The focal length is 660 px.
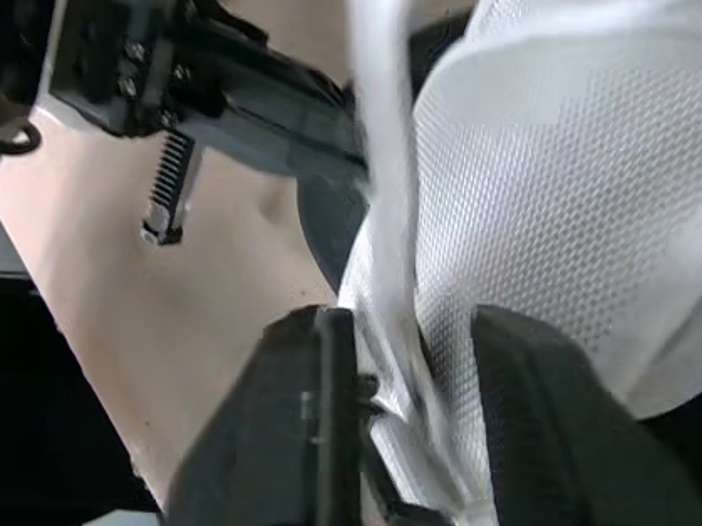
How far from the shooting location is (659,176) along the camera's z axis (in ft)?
0.32

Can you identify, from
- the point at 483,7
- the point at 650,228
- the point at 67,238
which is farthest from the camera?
the point at 67,238

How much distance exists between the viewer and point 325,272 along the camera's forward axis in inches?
7.42

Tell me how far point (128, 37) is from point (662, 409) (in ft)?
0.50

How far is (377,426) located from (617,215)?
1.94 inches

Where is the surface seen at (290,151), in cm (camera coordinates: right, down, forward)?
(-1.6, -3.0, 17.7)

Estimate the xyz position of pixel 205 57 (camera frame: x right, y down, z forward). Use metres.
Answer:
(-0.040, -0.056, 0.181)

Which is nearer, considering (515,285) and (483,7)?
(515,285)

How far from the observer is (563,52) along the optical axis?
114 mm

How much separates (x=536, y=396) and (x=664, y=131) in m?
0.05

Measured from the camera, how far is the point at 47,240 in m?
0.38

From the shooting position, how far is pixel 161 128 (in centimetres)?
19.1

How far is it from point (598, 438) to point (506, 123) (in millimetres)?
63

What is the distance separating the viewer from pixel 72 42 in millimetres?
173

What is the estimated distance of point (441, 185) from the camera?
0.12m

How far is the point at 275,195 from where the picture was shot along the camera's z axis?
0.25 meters

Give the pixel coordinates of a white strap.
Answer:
(386, 258)

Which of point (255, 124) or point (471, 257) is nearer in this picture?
point (471, 257)
